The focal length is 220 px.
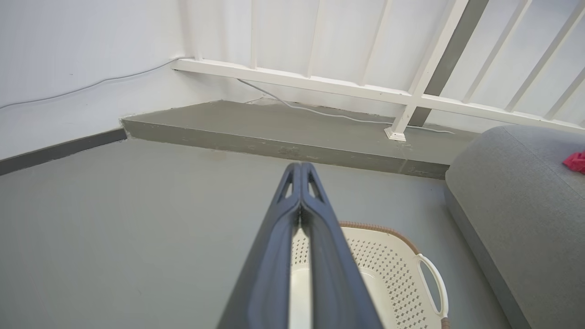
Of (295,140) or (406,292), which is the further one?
(295,140)

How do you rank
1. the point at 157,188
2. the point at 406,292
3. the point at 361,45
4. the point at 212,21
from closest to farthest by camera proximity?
the point at 406,292 → the point at 157,188 → the point at 212,21 → the point at 361,45

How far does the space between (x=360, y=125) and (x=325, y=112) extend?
0.541ft

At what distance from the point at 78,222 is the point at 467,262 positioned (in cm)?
101.9

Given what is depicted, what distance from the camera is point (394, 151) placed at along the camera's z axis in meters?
0.831

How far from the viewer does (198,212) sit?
60.0 cm

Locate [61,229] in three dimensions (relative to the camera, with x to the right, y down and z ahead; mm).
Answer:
(-560, 176, 506)

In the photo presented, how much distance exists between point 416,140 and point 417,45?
0.401 meters

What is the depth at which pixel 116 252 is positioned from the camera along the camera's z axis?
0.485 meters

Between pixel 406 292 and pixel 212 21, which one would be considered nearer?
pixel 406 292

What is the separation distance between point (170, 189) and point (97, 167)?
26.0cm

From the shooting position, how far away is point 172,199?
621 mm

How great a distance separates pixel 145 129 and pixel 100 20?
33.8 cm

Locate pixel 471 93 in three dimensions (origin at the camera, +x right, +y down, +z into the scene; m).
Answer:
(0.647, -0.228, 0.788)

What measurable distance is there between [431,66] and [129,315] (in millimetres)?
1030

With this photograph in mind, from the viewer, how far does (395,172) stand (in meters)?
0.839

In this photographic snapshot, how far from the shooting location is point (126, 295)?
0.420 metres

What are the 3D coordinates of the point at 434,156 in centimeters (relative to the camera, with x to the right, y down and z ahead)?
(54.0, 0.1, 83.8)

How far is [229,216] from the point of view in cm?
60.5

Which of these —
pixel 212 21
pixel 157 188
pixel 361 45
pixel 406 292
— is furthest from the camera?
pixel 361 45

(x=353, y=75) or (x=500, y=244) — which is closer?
(x=500, y=244)

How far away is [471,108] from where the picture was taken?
2.653ft

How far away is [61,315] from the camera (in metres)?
0.370
